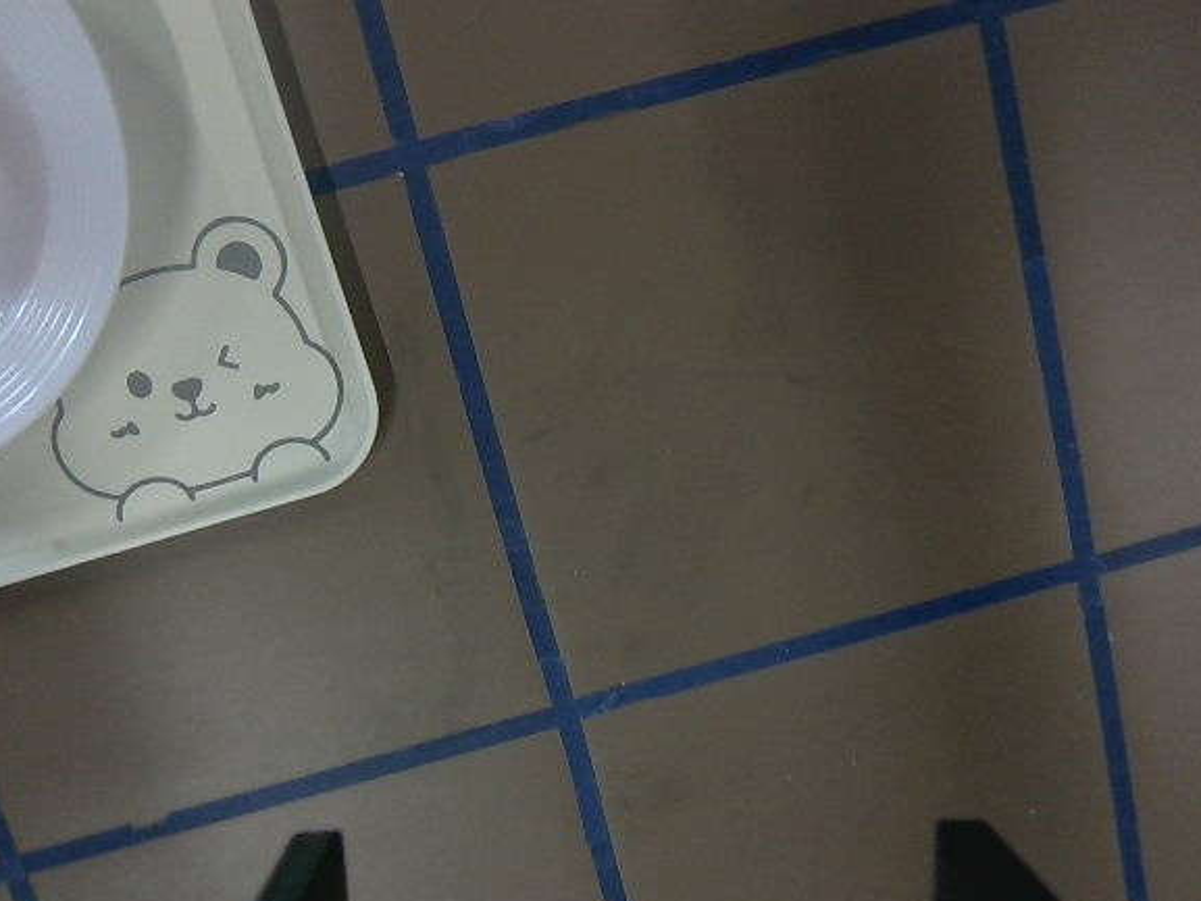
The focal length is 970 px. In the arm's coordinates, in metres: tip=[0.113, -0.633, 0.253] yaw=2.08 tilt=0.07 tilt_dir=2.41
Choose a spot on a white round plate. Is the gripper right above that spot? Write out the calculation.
White round plate: at (9, 175)
Spot straight below the gripper: (553, 586)
Gap right in the picture ≈ -0.201 m
Gap up in the picture ≈ 0.165 m
Picture right, in the arm's axes = (cos(yaw), sin(yaw)) = (cos(2.08), sin(2.08)) = (-0.487, 0.873)
Picture up, in the arm's axes = (-sin(yaw), cos(yaw)) = (-0.873, -0.487)
Move = gap right × picture right + gap up × picture up = -0.201 × (-0.487, 0.873) + 0.165 × (-0.873, -0.487) = (-0.046, -0.256) m
New position = tip + move = (0.113, -0.633) + (-0.046, -0.256) = (0.067, -0.889) m
Distance to move = √((-0.046)² + (-0.256)²) = 0.260 m
Lined up (within 0.02 m)? 0.260 ≥ 0.02, so no
